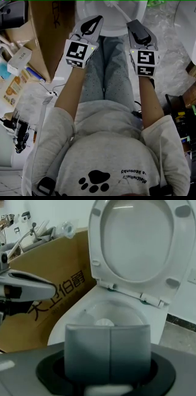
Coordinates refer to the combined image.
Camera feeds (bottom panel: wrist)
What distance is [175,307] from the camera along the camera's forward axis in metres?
0.522

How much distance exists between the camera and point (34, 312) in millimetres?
371

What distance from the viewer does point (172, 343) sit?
513mm

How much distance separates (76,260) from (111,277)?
0.693 ft

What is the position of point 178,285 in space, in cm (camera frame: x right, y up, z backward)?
(23.5, 3.4, -21.2)

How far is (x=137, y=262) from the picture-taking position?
0.911ft

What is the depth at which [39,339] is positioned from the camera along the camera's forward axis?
43.0 cm

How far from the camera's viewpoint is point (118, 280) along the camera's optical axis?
36.5cm

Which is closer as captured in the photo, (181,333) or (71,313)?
(71,313)

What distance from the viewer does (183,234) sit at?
0.452 feet

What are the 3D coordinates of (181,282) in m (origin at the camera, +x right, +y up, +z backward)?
(0.237, 0.042, -0.201)

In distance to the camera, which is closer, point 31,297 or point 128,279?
point 31,297

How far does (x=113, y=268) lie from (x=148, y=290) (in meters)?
0.160

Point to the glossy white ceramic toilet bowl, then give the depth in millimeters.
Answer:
(78, 312), 407 millimeters

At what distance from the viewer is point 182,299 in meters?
0.454

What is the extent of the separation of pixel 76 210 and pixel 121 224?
1.778ft

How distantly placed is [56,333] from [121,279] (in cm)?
32.2
